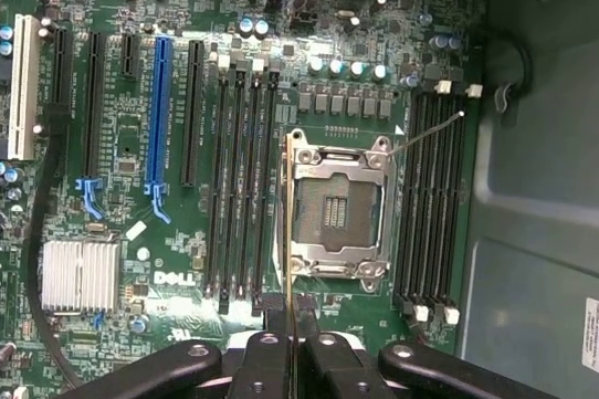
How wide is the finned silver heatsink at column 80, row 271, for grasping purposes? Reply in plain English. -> The span of the finned silver heatsink at column 80, row 271 from edge to edge is 4.5cm.
